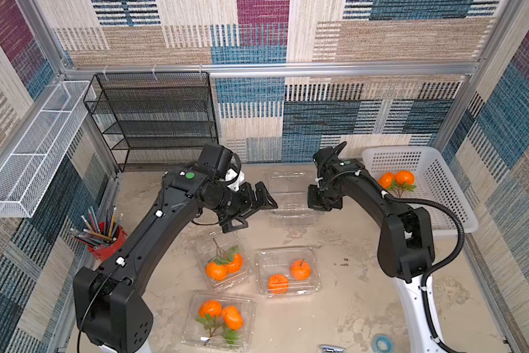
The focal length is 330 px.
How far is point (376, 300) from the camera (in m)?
0.90
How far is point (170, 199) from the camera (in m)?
0.55
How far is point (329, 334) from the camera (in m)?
0.85
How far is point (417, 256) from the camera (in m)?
0.64
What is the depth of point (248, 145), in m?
1.21
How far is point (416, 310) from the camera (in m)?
0.65
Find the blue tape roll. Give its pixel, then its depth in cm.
(382, 346), 83.0 cm
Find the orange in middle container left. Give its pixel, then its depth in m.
(278, 283), 0.888 m
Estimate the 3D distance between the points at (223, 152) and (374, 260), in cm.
58.6
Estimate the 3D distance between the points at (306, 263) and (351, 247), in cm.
17.0
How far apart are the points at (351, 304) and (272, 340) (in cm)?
23.7
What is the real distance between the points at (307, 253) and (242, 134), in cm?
49.0
